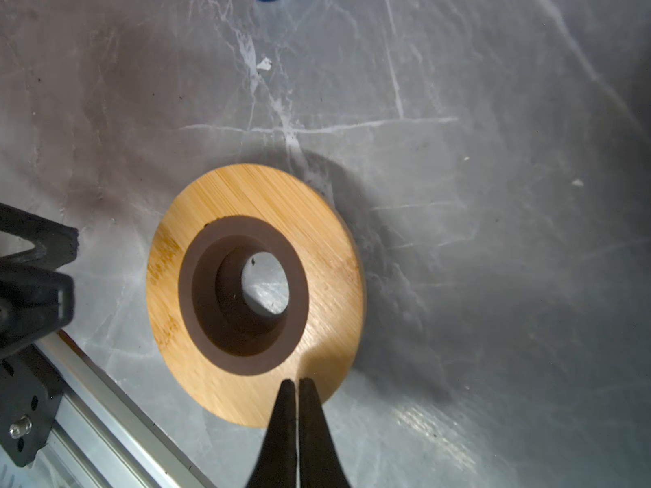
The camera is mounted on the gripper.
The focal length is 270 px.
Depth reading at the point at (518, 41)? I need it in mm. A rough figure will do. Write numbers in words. One hundred seven millimetres.
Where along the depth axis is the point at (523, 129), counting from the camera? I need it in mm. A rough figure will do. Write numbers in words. One hundred eight millimetres.
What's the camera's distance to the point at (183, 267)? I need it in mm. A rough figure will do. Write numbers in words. One hundred sixteen millimetres.
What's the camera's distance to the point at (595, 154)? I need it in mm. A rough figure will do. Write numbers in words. One hundred three millimetres.
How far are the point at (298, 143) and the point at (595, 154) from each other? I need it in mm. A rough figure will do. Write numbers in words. One hundred ten millimetres.
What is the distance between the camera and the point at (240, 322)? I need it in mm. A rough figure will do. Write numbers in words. One hundred twenty-six millimetres.
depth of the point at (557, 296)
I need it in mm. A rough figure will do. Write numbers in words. One hundred eight millimetres.
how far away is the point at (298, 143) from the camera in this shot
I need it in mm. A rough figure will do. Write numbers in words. One hundred twenty-eight millimetres.
